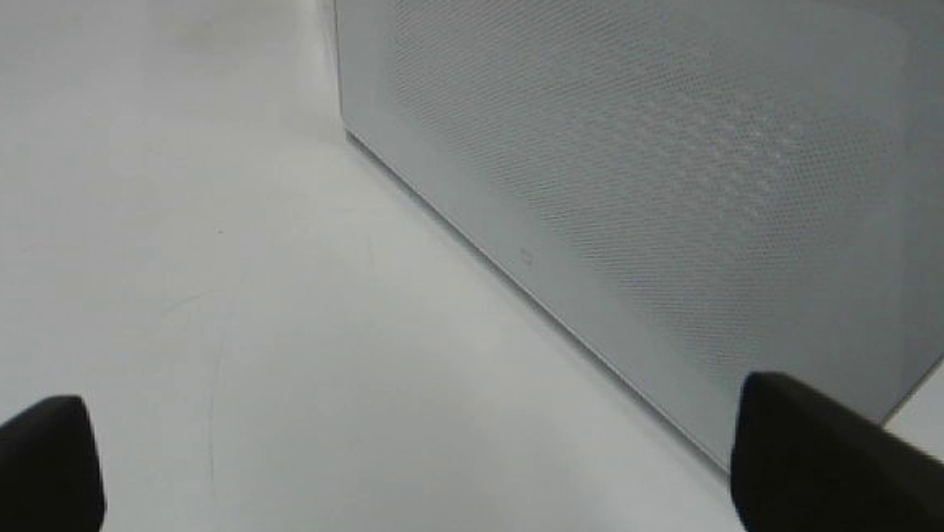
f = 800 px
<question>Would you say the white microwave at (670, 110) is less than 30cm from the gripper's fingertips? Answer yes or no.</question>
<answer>yes</answer>
